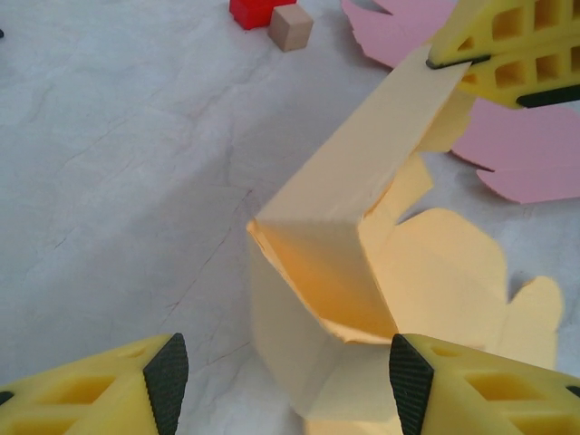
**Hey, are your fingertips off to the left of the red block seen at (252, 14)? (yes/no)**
no

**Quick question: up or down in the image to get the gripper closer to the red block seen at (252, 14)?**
up

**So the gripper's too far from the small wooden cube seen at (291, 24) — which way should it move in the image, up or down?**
up

